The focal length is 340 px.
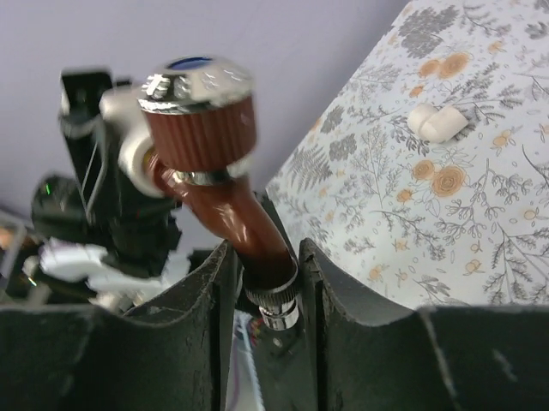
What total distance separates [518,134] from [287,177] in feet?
1.346

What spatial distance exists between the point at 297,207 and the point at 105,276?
330mm

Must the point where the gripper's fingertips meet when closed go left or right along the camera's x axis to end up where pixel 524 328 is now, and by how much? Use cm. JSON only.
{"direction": "right", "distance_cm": 2.7}

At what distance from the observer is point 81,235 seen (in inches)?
13.17

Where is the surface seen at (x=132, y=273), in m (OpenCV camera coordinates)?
(-0.158, 0.075, 0.377)

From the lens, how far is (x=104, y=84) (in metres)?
0.296

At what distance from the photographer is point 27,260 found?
0.504 m

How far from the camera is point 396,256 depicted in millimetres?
397

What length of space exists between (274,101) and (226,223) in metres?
0.629

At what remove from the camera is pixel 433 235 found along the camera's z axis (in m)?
0.370

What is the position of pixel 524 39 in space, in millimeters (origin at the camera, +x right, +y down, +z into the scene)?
(288, -191, 381)

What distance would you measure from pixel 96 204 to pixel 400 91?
1.537 feet

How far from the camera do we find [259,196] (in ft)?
2.606

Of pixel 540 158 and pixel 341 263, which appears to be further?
pixel 341 263

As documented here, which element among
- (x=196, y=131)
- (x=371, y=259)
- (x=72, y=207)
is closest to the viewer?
(x=196, y=131)

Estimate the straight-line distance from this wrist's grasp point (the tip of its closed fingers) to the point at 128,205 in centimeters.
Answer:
13.1

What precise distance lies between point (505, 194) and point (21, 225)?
807 mm

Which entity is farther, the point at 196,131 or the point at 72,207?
the point at 72,207

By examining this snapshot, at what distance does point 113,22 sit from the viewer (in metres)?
0.568

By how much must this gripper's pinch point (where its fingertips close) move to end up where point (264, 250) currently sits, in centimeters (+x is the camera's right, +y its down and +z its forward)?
(-0.1, -0.2, -2.7)

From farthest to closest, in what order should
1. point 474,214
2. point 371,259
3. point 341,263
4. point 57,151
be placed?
point 57,151 → point 341,263 → point 371,259 → point 474,214

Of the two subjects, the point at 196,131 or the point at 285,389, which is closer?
the point at 196,131

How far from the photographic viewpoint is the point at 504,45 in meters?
0.399

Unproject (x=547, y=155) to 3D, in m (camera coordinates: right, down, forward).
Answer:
(0.256, -0.048, 0.311)

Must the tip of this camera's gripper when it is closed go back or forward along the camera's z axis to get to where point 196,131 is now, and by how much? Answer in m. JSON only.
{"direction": "back", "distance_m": 0.044}

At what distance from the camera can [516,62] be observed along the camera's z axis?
1.238 ft

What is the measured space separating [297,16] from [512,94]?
1.379 ft
